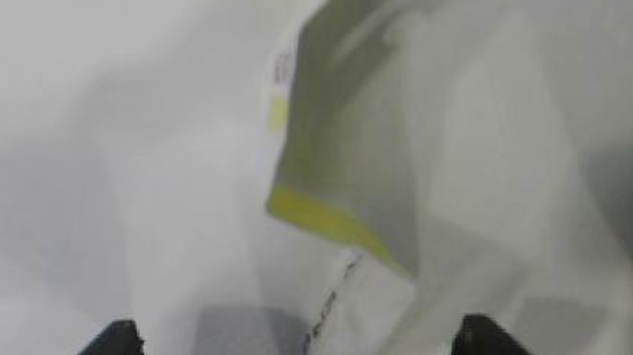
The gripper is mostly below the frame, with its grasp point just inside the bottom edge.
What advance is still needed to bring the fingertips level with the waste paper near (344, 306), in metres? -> About 0.015 m along the axis.
